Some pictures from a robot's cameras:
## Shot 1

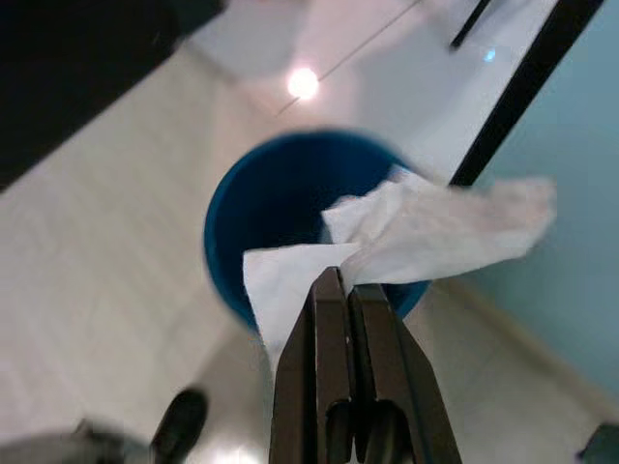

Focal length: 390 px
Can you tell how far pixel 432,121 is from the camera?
About 853 millimetres
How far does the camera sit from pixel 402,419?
About 64 millimetres
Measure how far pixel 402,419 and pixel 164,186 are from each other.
About 869 millimetres
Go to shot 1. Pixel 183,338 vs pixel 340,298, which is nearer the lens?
Pixel 340,298
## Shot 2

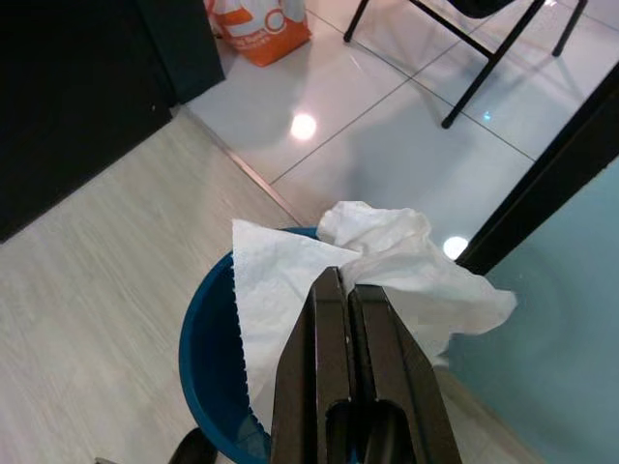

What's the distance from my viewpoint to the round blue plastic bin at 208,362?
About 500 millimetres
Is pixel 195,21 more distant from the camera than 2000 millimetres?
No
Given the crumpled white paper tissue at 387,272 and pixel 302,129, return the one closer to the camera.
The crumpled white paper tissue at 387,272
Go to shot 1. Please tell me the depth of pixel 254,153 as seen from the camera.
About 507 millimetres
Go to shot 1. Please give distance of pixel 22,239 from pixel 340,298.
About 981 millimetres
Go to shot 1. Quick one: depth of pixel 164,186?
About 858 millimetres
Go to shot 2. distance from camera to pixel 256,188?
About 890 millimetres
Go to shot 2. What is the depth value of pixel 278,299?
About 120 millimetres
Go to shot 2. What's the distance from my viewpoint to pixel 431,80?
About 983 millimetres
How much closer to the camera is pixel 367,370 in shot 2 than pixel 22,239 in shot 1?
774 millimetres
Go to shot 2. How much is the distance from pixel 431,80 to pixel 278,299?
About 1003 millimetres
